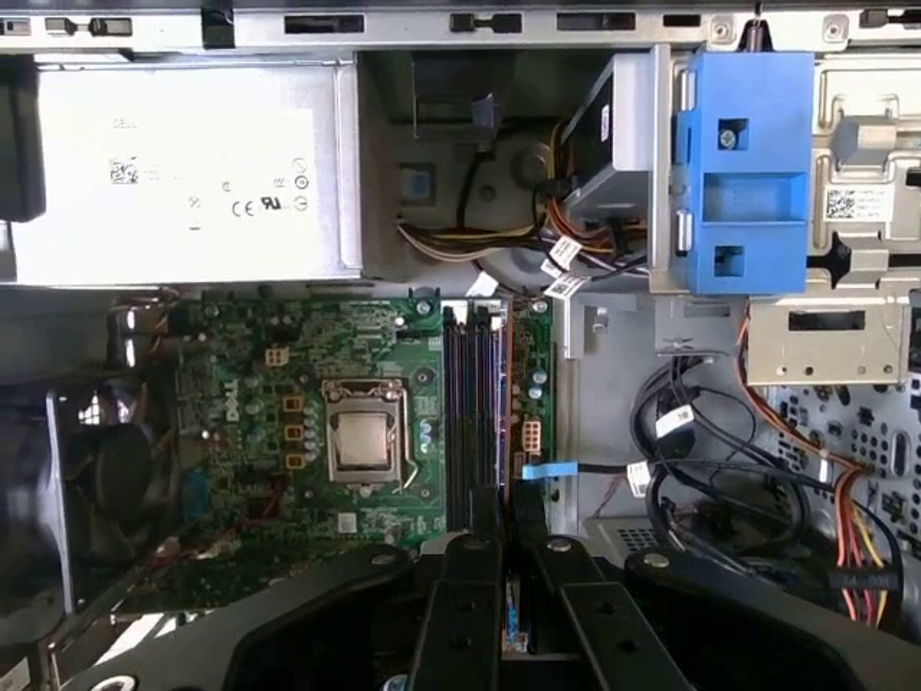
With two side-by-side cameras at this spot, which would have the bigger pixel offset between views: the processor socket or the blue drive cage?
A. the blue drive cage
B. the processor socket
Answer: A
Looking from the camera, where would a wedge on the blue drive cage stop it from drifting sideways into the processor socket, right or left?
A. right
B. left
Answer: B
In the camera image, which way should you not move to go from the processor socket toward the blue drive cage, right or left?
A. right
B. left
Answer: B
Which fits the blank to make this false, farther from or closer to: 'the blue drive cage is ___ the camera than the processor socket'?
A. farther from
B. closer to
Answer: A
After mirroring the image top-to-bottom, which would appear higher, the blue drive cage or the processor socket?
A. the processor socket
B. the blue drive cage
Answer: A
